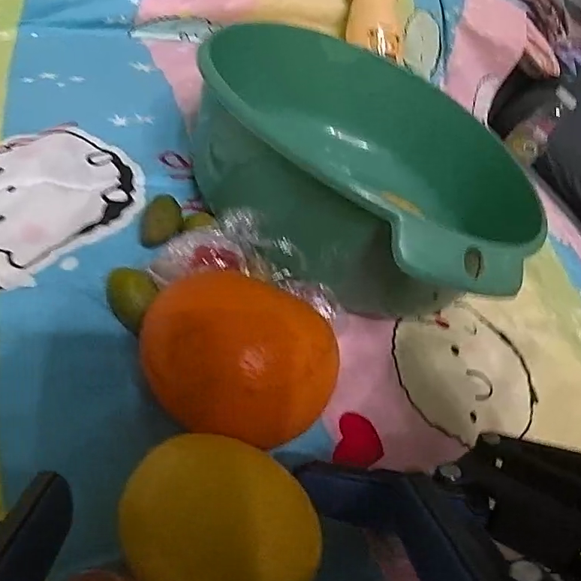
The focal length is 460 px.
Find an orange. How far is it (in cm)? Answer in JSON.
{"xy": [237, 359], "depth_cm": 12.6}
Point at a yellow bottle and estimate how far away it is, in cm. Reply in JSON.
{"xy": [376, 14], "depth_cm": 40.0}
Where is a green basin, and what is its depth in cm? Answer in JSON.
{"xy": [372, 164], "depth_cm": 30.4}
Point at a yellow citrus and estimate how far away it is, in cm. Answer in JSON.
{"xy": [218, 532], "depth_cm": 9.9}
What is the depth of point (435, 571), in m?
0.080
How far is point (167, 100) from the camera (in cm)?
28.7
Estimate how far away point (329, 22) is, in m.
0.441
